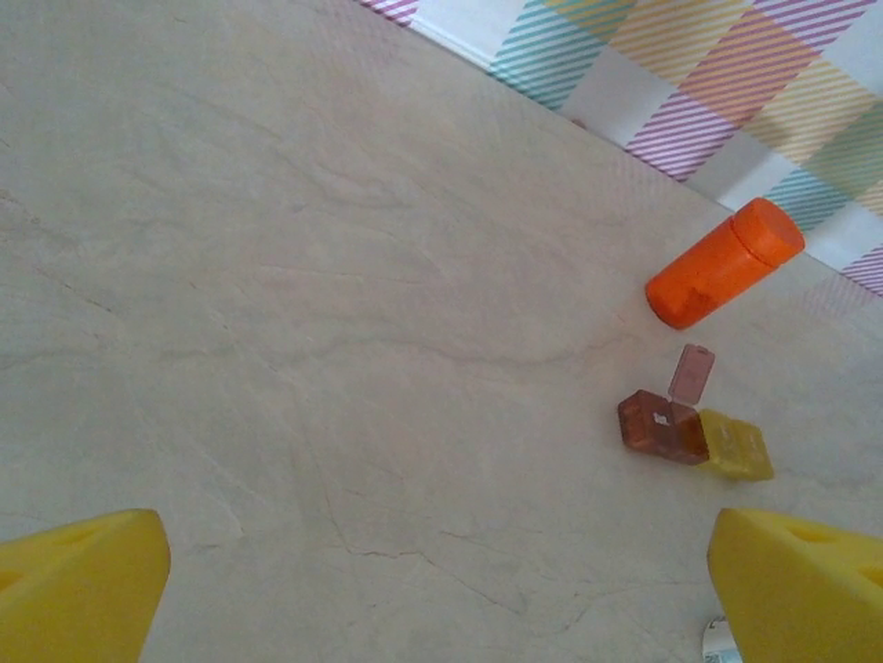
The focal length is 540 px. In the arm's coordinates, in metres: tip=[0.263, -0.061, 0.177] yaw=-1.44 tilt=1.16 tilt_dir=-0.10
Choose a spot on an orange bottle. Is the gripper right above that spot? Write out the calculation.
Orange bottle: pixel (759, 238)
Spot straight below the gripper: (244, 650)
Error right in the image ≈ 0.281 m
Error up in the image ≈ 0.253 m
Image right, in the arm's axes = (cos(yaw), sin(yaw)) = (cos(-1.44), sin(-1.44)) = (0.130, -0.991)
Image up, in the arm's axes = (-sin(yaw), cos(yaw)) = (0.991, 0.130)
Move = error right × image right + error up × image up = 0.281 × (0.130, -0.991) + 0.253 × (0.991, 0.130) = (0.287, -0.246) m
Target = tip + move = (0.263, -0.061) + (0.287, -0.246) = (0.550, -0.307) m
Length of the move = √(0.287² + (-0.246)²) = 0.378 m
Lined up (within 0.02 m)? 0.378 ≥ 0.02, so no
